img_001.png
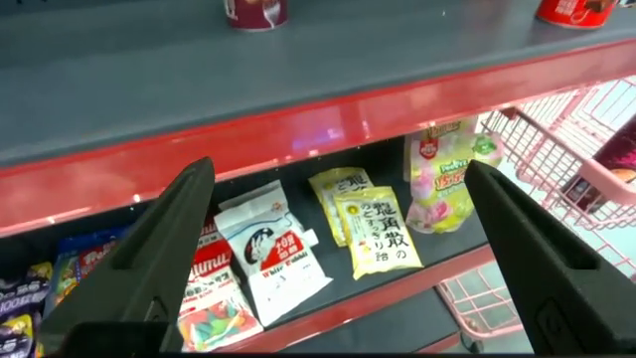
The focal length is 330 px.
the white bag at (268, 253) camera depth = 0.58 metres
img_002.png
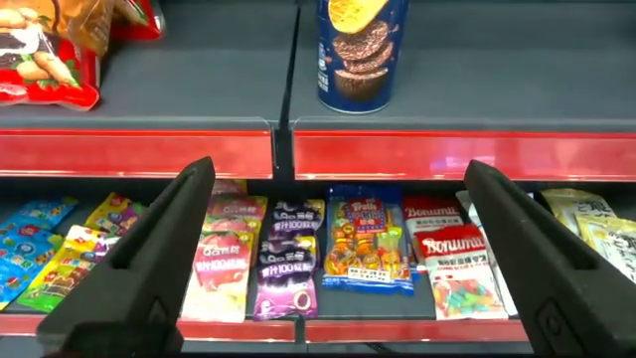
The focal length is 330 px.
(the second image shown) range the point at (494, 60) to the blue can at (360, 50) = 0.19 metres
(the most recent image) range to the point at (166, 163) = 0.27 metres
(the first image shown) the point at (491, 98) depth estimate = 0.30 metres
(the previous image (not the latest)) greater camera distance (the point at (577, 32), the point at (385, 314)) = the point at (385, 314)
